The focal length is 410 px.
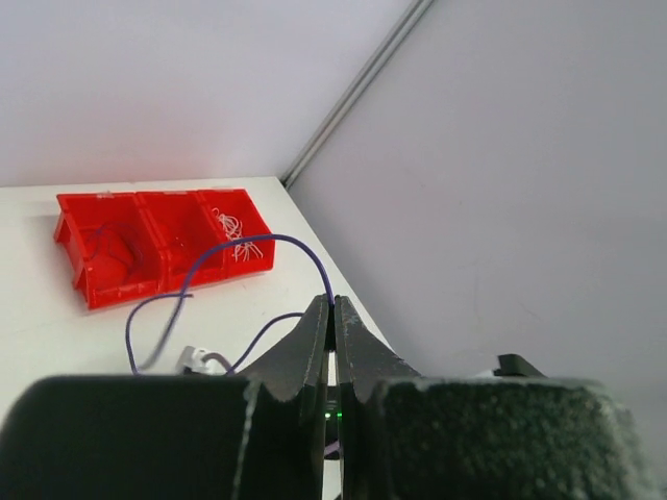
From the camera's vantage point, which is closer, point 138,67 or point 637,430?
point 138,67

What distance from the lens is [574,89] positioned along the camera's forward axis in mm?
711

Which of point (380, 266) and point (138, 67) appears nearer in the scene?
point (138, 67)

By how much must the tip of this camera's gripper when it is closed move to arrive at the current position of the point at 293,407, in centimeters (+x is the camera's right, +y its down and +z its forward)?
(-0.3, -0.2, -10.8)

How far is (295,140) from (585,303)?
0.73m

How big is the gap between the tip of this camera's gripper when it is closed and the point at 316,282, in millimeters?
813

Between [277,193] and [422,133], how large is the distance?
0.40m

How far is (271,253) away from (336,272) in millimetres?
235

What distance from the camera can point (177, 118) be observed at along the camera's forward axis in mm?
739

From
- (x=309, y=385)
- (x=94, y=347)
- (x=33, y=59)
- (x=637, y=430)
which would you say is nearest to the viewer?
(x=309, y=385)

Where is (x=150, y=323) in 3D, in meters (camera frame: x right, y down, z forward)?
(-0.302, 0.109, 0.662)

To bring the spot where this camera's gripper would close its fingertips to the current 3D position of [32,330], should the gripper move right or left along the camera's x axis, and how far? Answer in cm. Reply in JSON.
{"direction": "left", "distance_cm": 41.4}

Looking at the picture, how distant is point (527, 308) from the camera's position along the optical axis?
830mm

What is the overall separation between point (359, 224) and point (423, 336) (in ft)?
1.05

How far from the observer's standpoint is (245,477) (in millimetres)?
33

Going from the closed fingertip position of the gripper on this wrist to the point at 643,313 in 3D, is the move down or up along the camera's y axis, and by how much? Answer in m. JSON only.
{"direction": "down", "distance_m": 0.082}

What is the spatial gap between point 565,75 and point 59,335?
3.005 feet

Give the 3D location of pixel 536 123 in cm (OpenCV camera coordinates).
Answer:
(37.3, -24.8, 75.7)

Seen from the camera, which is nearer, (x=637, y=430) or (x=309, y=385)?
(x=309, y=385)

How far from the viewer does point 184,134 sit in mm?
785

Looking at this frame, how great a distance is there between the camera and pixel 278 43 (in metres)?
0.72

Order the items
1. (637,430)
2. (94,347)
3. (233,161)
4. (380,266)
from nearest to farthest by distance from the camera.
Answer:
(94,347) → (637,430) → (233,161) → (380,266)

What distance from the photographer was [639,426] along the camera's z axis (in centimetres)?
74.9

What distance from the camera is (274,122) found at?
35.96 inches

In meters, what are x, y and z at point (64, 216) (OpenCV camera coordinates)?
(-0.402, -0.060, 0.598)

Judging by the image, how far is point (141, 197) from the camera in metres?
0.70

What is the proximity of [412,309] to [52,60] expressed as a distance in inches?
32.24
